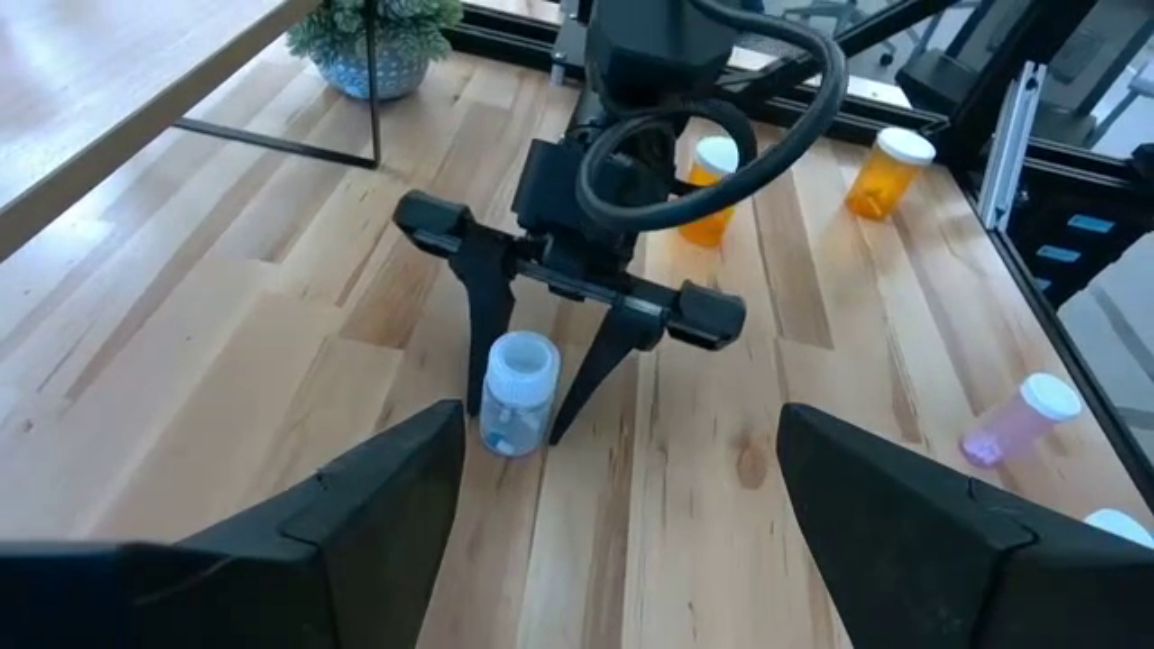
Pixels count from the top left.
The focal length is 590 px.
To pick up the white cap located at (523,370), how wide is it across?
3.3 cm
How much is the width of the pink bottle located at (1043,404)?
2.7 cm
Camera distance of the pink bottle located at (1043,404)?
31.2 cm
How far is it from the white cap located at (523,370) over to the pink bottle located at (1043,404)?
28.0 cm
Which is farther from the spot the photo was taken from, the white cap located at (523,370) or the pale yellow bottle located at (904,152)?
the pale yellow bottle
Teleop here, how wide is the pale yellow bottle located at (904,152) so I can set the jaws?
4.0 cm
